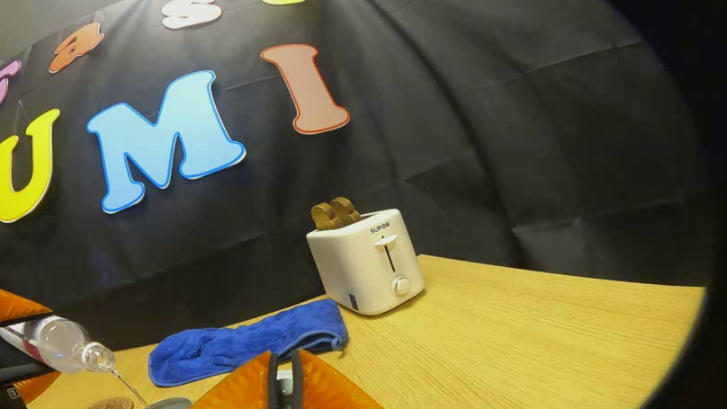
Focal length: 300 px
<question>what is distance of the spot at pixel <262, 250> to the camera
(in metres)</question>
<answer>0.600 m.</answer>
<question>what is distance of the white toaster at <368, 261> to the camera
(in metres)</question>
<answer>0.416 m.</answer>
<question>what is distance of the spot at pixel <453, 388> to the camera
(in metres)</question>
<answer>0.200 m.</answer>
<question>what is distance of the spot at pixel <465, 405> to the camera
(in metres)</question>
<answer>0.171 m.</answer>
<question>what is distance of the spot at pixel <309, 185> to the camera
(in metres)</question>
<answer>0.677 m.</answer>
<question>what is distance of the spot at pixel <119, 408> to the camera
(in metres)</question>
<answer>0.178 m.</answer>
